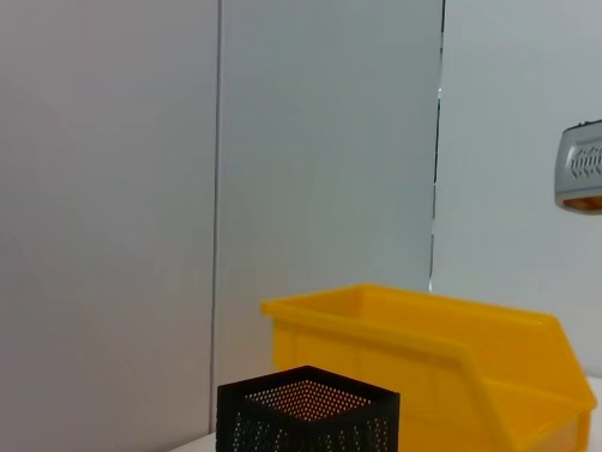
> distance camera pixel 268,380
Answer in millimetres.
419 millimetres
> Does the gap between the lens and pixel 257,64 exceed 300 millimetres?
Yep
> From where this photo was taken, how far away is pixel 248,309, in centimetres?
65 centimetres
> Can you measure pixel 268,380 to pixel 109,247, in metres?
0.17 metres
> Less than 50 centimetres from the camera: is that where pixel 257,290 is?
Nope
